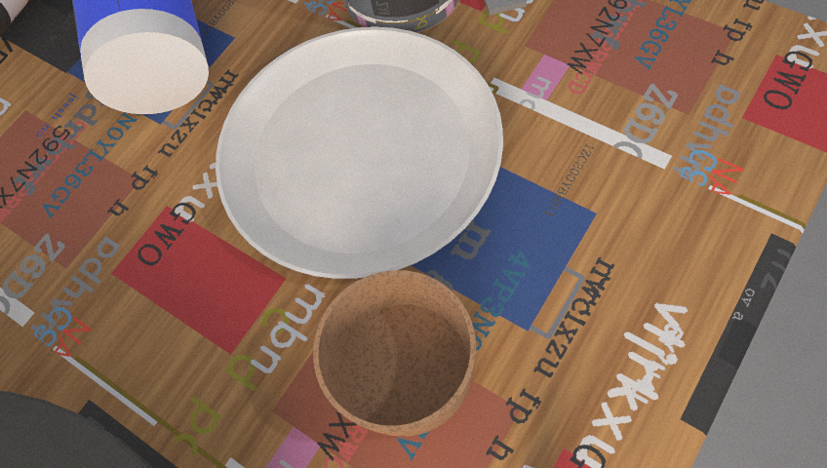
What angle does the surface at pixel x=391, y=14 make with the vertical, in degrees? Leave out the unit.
0
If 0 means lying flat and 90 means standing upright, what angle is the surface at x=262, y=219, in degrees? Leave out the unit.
29
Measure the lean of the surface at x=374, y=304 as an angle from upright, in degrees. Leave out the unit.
6
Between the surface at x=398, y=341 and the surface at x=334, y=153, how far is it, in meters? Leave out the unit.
0.101
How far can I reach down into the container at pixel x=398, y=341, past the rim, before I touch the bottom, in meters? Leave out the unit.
0.031
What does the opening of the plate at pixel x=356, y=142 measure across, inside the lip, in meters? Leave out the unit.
0.134
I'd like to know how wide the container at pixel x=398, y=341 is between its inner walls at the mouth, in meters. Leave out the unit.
0.058
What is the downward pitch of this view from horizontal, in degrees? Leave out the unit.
65
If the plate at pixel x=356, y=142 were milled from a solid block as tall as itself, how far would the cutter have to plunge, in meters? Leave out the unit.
0.010
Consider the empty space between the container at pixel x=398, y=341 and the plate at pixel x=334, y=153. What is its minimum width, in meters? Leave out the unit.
0.009
